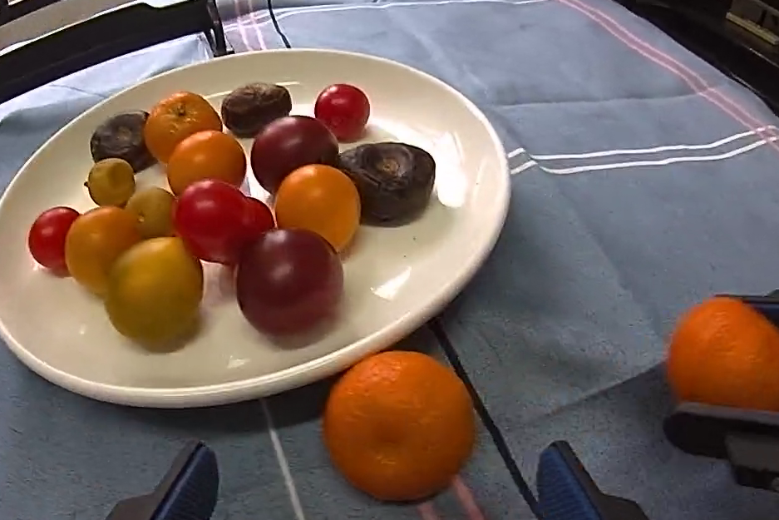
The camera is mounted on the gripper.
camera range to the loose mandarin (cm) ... 13.6
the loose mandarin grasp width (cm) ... 4.4
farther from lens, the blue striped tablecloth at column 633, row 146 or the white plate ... blue striped tablecloth
